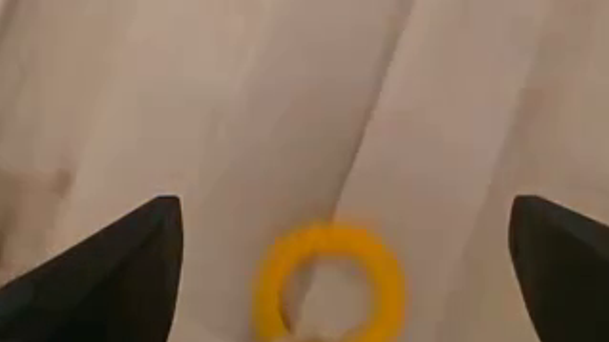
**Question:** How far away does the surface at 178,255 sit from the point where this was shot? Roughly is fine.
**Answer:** That's 11 centimeters.

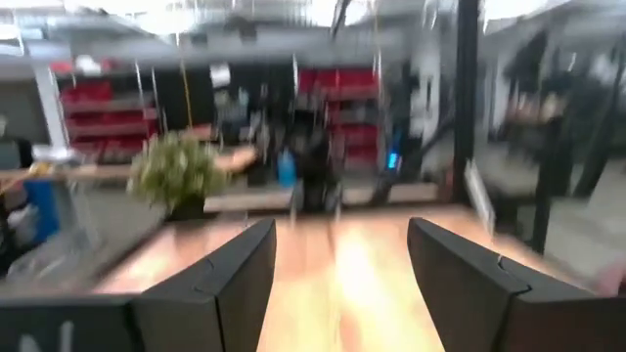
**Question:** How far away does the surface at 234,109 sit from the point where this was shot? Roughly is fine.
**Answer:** That's 386 centimeters.

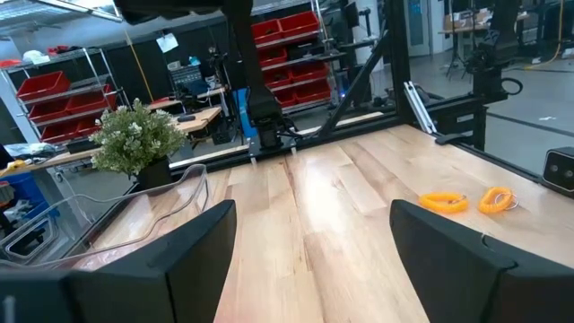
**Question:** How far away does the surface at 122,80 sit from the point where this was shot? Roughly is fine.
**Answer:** That's 357 centimeters.

